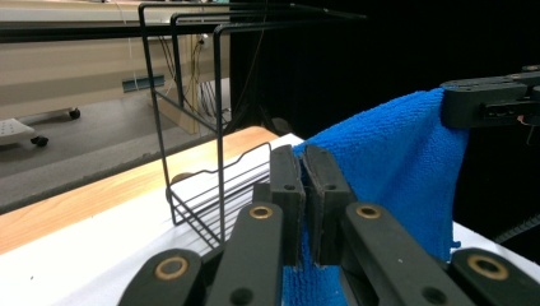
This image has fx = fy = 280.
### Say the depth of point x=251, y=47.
It's roughly 139.6 cm from the lens.

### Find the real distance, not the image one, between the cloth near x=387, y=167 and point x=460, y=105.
About 5.6 cm, straight-line.

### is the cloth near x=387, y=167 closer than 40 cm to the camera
yep

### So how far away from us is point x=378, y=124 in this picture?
I'd say 14.4 cm.

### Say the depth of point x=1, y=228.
The camera is 35.8 cm from point x=1, y=228.

